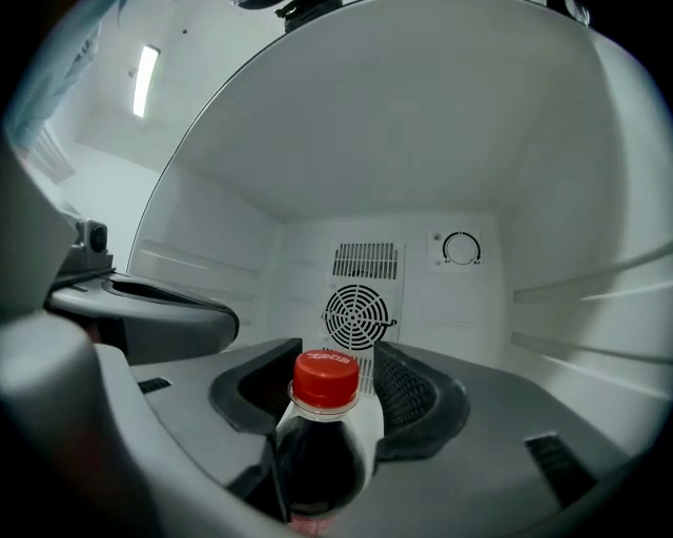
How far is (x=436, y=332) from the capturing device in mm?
172

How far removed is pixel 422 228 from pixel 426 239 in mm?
17

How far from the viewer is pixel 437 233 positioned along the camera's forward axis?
0.20 metres

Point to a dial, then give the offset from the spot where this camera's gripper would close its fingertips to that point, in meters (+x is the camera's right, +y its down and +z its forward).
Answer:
(461, 247), offset (0.166, -0.074, 0.070)

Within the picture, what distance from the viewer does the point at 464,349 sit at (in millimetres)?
153

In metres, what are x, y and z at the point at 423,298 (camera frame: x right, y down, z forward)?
(0.109, 0.046, 0.189)

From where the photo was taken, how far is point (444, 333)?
0.552 ft

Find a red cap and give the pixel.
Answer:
[326, 377]

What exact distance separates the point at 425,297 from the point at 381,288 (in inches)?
2.39

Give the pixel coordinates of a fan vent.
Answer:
(355, 312)

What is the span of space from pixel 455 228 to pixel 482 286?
84mm

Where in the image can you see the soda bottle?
[322,451]

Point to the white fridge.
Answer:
[421, 158]

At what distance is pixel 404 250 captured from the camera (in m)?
0.21

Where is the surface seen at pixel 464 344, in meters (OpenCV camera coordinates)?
(0.155, 0.100, 0.154)

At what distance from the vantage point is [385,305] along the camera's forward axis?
208mm

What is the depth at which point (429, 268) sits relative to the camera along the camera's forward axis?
193 millimetres

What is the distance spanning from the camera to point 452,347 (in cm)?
16.0

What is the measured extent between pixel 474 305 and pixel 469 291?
0.02 metres
